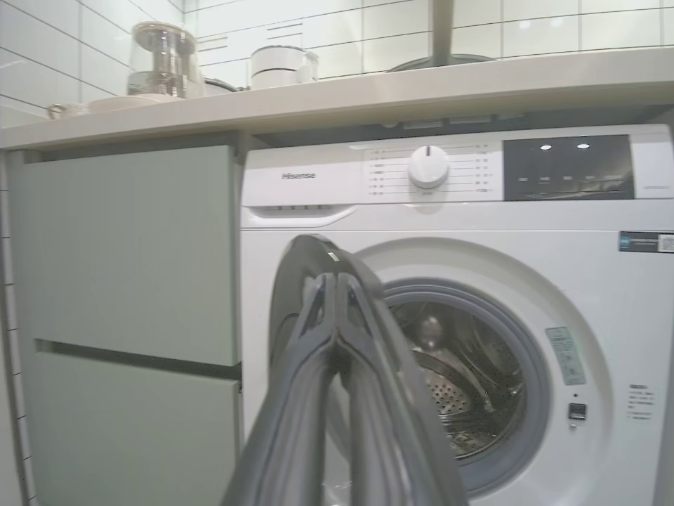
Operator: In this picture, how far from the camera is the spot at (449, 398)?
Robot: 51.2 cm.
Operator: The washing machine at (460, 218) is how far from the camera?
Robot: 44.7 cm.
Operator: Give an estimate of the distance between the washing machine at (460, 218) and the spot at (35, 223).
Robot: 79.5 cm.
